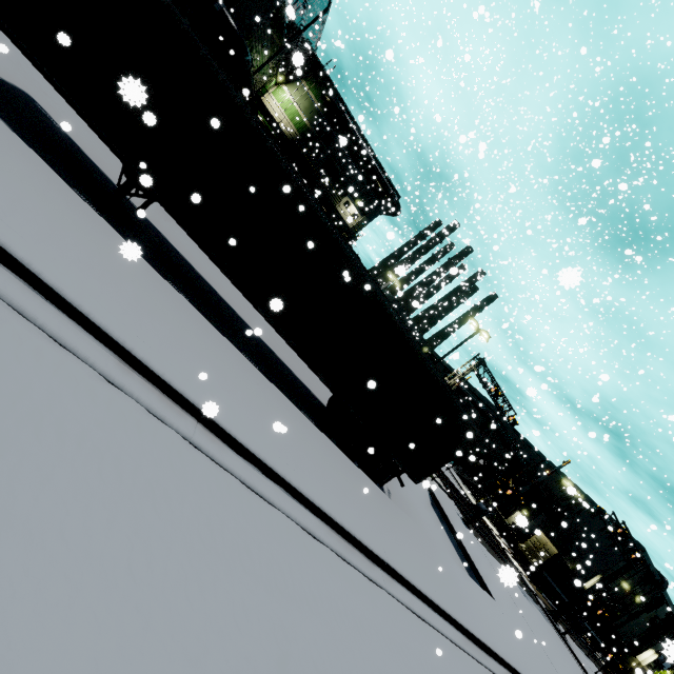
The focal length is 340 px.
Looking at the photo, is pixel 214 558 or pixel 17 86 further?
pixel 17 86

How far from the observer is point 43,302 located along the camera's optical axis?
3932 millimetres

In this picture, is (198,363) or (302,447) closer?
(198,363)

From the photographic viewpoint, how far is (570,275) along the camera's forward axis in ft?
8.12

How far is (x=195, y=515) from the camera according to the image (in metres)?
3.87

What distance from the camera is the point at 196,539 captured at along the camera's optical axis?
3.66 meters

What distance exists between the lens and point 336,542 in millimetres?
6074

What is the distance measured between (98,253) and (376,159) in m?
37.4

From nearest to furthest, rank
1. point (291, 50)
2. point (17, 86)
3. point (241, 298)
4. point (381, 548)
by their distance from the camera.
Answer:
1. point (381, 548)
2. point (17, 86)
3. point (241, 298)
4. point (291, 50)

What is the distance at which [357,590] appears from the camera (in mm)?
5773

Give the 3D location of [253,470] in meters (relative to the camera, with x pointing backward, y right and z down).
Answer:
(-5.32, -1.32, 2.10)

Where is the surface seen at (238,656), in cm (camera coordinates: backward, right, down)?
(-321, -94, 304)

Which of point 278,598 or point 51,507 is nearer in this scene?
point 51,507

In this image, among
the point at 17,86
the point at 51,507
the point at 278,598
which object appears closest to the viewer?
the point at 51,507

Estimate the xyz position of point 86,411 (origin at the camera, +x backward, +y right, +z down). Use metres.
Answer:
(-3.55, -2.64, 0.78)

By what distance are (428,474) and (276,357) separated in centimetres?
653

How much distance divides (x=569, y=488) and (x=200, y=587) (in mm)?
6788

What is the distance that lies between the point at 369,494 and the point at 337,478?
1.71 metres

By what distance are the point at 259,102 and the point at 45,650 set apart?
36901 mm

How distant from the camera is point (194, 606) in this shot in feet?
10.4

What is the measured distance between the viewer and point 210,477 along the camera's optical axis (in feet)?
14.7

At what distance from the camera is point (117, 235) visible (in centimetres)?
632

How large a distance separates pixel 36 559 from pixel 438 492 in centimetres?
2119
